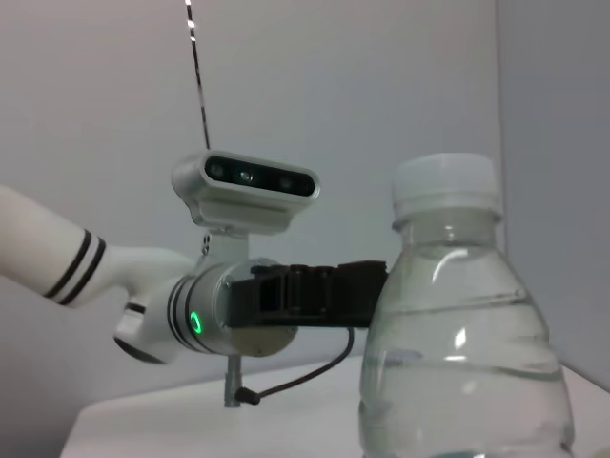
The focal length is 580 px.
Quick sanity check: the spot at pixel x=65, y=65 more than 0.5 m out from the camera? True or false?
true
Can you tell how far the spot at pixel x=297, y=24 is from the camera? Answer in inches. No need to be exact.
28
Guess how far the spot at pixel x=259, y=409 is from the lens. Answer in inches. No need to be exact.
27
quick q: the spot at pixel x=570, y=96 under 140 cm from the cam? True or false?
true
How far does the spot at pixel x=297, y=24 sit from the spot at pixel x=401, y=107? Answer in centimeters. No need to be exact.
17
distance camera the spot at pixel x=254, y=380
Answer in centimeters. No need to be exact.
78
